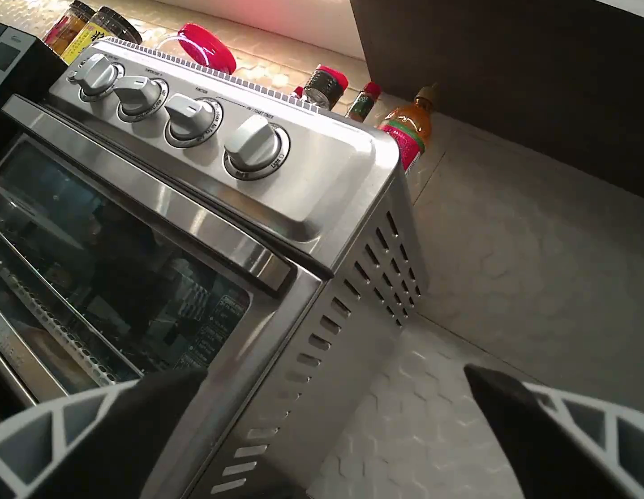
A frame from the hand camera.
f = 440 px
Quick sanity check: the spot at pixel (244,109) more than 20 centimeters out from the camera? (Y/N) Y
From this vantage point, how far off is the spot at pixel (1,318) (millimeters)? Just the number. 337
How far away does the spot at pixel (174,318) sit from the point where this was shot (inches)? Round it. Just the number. 11
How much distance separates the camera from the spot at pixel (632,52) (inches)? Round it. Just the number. 16
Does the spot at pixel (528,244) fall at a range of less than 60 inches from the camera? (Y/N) Y
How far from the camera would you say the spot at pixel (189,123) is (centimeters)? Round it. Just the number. 33
